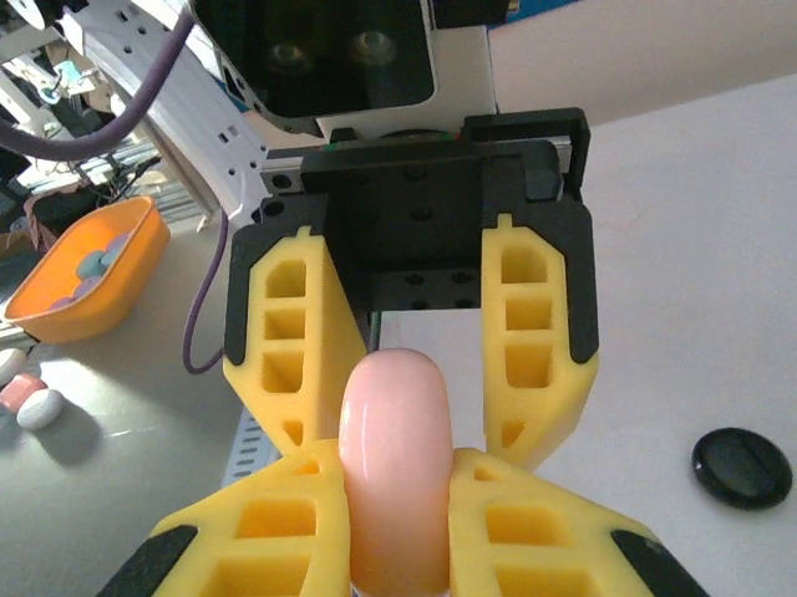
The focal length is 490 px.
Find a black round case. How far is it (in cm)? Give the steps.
Pixel: (741, 467)
Edge pixels: (724, 503), (759, 434)
Apparent size = √((759 - 724)² + (503 - 434)²) = 77 px
True size ≈ 4.8 cm
Distance = focal length × true size / apparent size = 490 × 4.8 / 77 = 30.5 cm
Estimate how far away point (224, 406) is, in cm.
48.2
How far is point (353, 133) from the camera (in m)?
0.146
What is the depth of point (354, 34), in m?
0.090
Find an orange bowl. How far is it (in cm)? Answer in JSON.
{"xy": [87, 266], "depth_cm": 71.6}
